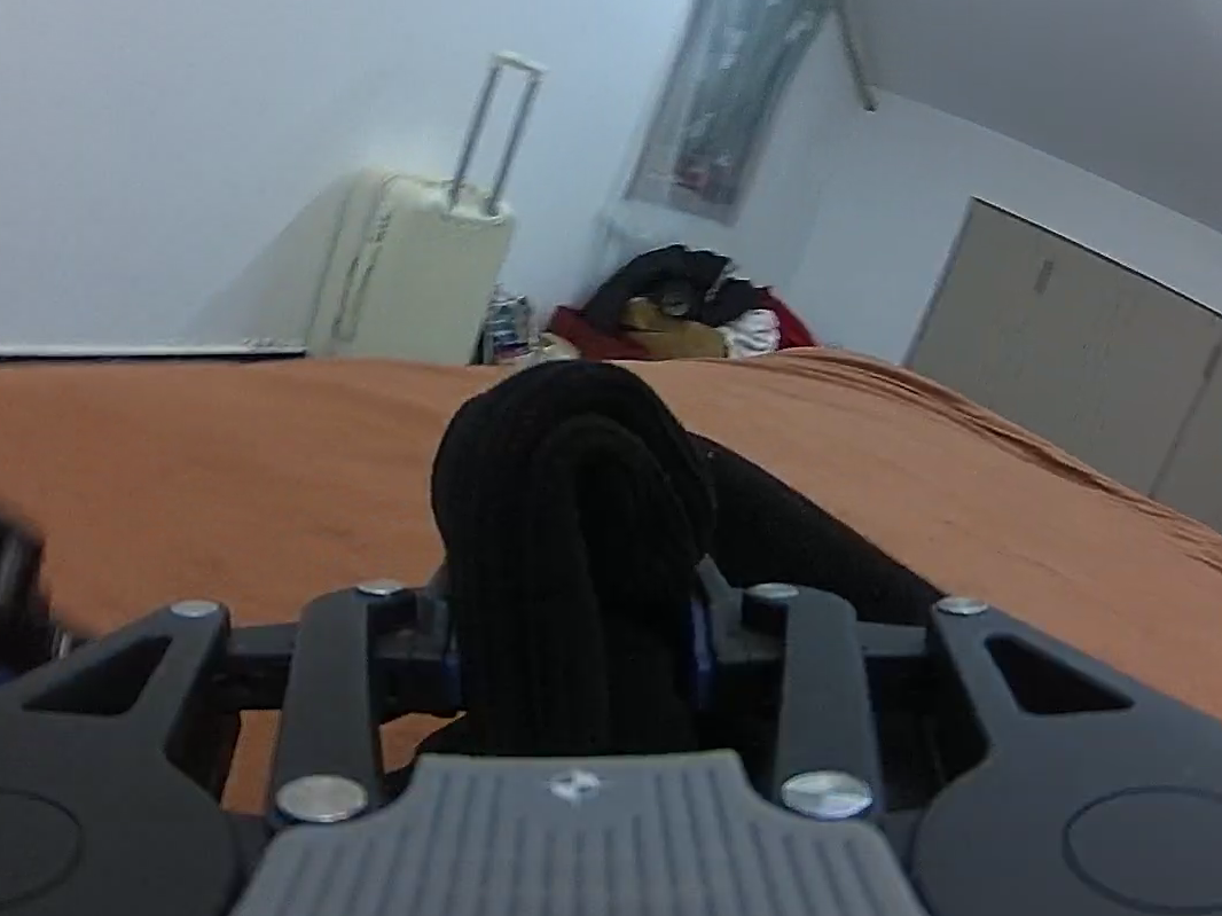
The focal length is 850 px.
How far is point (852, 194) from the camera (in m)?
3.990
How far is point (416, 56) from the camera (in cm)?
181.5
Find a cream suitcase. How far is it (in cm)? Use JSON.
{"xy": [418, 250], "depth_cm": 186.8}
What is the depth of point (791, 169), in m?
3.560
